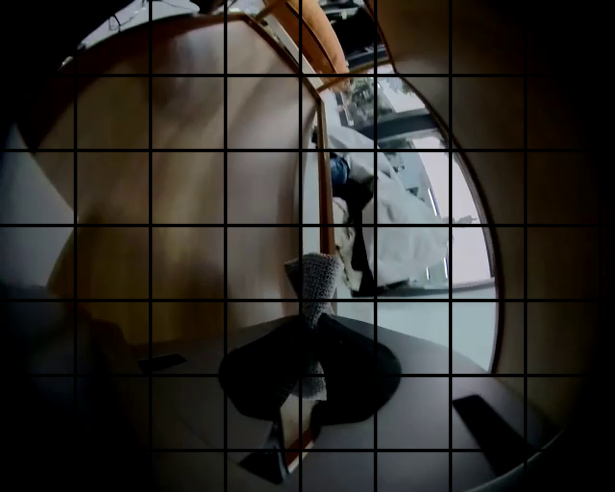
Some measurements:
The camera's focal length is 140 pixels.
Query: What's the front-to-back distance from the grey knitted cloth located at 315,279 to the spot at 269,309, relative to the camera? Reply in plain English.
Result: The spot at 269,309 is 4.0 cm farther back.
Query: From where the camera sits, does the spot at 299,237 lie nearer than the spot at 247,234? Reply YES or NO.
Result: NO
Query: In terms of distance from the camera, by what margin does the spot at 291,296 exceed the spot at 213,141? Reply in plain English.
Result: The spot at 291,296 sits 8.1 cm further back.
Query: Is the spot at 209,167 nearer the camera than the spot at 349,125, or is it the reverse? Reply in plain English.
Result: I'd say the spot at 209,167.
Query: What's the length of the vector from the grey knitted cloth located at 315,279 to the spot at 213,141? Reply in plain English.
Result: Close to 15.3 cm.
